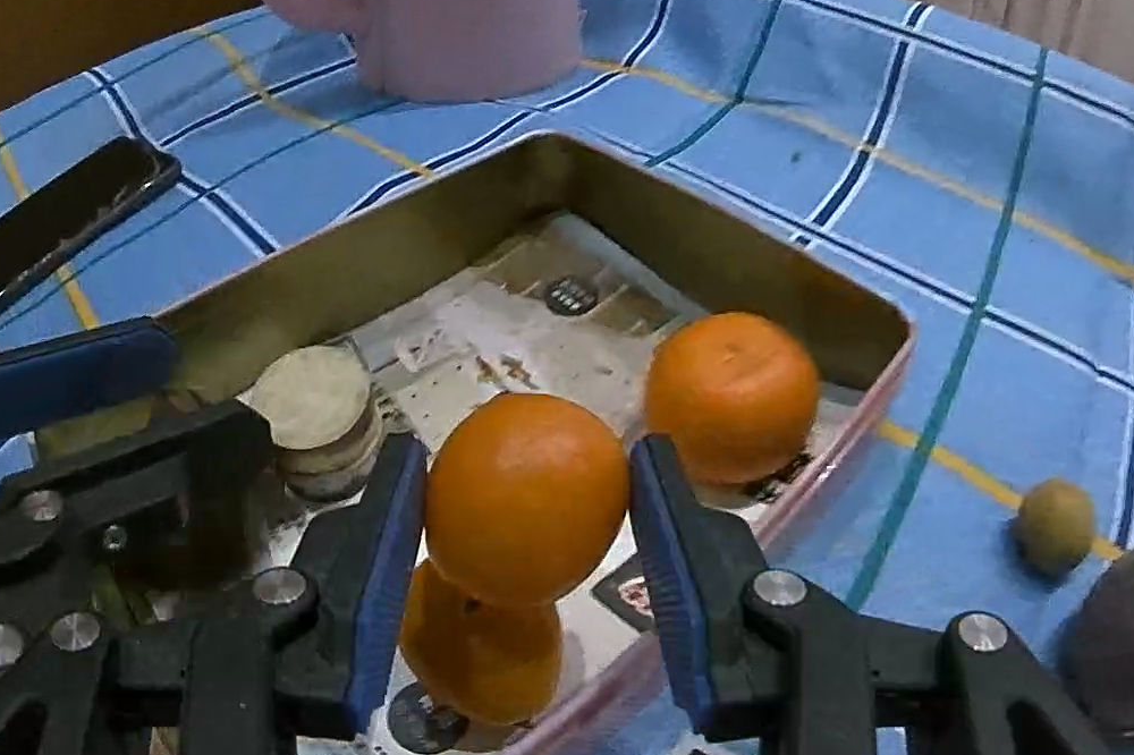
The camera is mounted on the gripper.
The orange at (529, 483) is roughly 3.3 cm across.
From where the picture was taken, the rounder greenish-brown fruit at (1052, 524) is about 13.8 cm away.
